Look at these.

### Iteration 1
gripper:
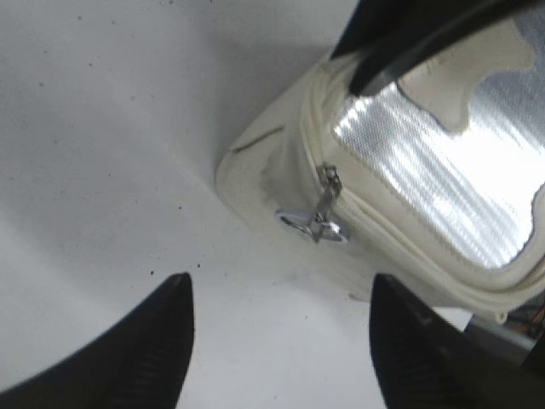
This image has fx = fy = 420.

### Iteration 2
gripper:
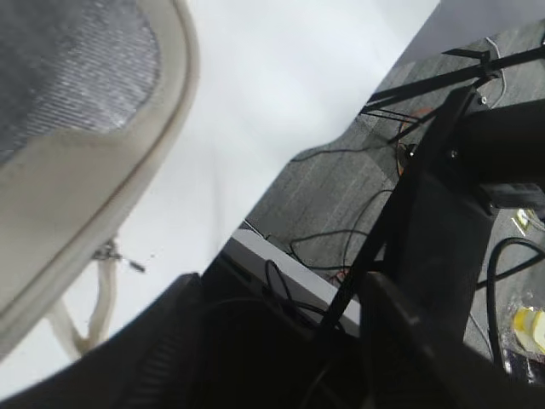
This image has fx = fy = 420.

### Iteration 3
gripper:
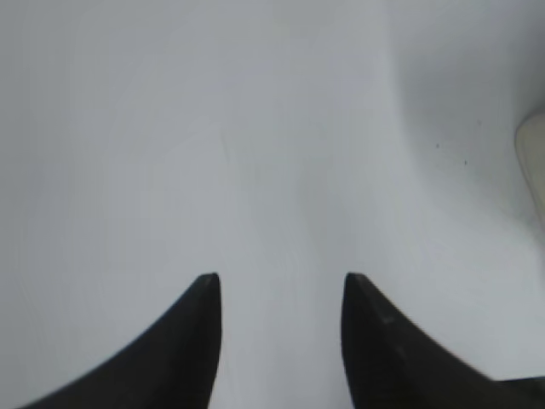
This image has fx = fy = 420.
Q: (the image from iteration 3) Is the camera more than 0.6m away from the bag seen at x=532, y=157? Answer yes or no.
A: No.
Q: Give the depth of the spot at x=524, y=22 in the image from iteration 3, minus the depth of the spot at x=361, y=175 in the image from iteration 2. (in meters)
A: -1.164m.
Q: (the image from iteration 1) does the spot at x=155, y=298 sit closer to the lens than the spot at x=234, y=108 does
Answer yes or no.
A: Yes.
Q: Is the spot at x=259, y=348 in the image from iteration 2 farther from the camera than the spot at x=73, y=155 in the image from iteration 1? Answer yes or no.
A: Yes.
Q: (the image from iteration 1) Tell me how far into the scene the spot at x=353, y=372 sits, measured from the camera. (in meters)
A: About 0.298m.
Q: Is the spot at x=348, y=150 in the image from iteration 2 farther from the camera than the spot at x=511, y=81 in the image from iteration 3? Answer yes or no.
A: Yes.
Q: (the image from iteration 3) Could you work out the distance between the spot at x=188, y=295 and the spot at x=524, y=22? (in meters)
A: About 0.411m.
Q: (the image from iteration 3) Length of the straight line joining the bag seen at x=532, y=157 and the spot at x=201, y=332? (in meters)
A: About 0.329m.
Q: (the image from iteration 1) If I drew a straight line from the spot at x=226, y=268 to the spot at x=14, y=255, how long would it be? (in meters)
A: About 0.121m.
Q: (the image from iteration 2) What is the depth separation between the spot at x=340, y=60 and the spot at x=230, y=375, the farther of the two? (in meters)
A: About 0.112m.
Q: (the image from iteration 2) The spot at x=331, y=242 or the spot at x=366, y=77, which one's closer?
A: The spot at x=366, y=77.
